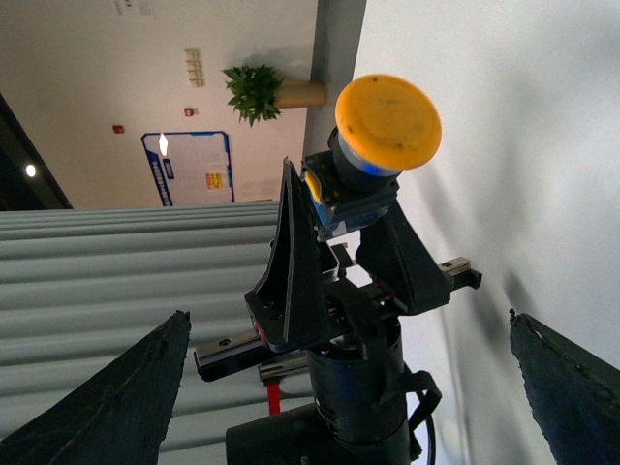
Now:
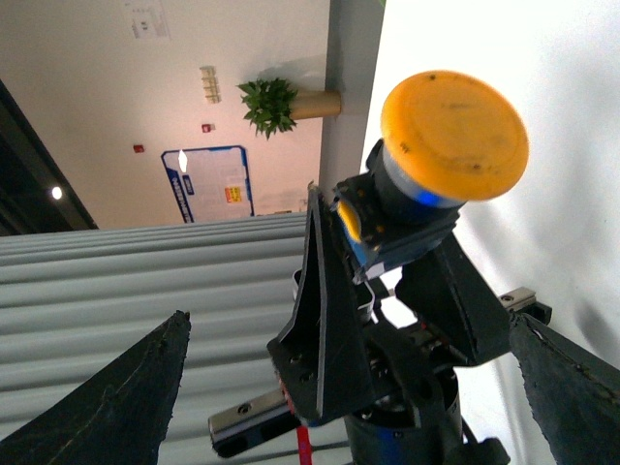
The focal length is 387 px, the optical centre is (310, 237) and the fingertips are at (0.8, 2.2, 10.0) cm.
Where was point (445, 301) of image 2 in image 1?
[391, 260]
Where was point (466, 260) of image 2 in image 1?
[408, 226]
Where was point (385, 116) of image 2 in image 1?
[338, 106]
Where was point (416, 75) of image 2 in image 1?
[362, 74]
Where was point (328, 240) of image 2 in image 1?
[298, 205]
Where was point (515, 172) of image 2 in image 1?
[429, 151]
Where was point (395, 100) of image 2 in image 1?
[346, 95]
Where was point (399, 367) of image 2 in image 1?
[352, 312]
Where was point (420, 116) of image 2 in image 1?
[363, 107]
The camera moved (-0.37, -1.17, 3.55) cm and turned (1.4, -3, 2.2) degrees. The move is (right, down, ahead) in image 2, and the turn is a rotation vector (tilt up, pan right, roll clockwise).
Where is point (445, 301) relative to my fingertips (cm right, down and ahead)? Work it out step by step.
Match in image 1: (391, 260)
Lens distortion: small
Corrected for the turn = (391, 260) rotated by (-1.4, 3, -2.2) degrees = (414, 266)
Shift in y = 266 - 301 = -35 px
Pixels from centre = 266 - 237 = 29 px
Depth = (focal length · move down - pixels from centre · move ahead) / shift = (387 · (-1.17) - 29 · 3.55) / (-35) = (-452.79 - 102.95) / (-35) = -555.74 / (-35) = 15.9 cm
Right of the camera = (x - centre x) · depth / focal length = (445 - 310) · 15.9 / 387 = 5.5 cm
Down from the camera = (y - centre y) · depth / focal length = (301 - 237) · 15.9 / 387 = 2.6 cm
Offset = (right, down, depth) - fingertips = (5.5, 2.6, 15.9) - (0.8, 2.2, 10.0) = (4.7, 0.4, 5.9) cm
Would closing now pinch that exact spot? no
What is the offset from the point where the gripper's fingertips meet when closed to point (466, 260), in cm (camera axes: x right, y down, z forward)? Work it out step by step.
Match in image 1: (408, 226)
Lens distortion: small
Corrected for the turn = (408, 226) rotated by (-1.4, 3, -2.2) degrees = (429, 231)
Shift in x = 429 - 466 = -37 px
Pixels from centre = 429 - 310 = 119 px
Depth = (focal length · move right - pixels from centre · move ahead) / shift = (387 · (-0.37) - 119 · 3.55) / (-37) = (-143.19 - 422.45) / (-37) = -565.64 / (-37) = 15.3 cm
Right of the camera = (x - centre x) · depth / focal length = (466 - 310) · 15.3 / 387 = 6.2 cm
Down from the camera = (y - centre y) · depth / focal length = (260 - 237) · 15.3 / 387 = 0.9 cm
Offset = (right, down, depth) - fingertips = (6.2, 0.9, 15.3) - (0.8, 2.2, 10.0) = (5.4, -1.3, 5.3) cm
Would closing now pinch that exact spot? no
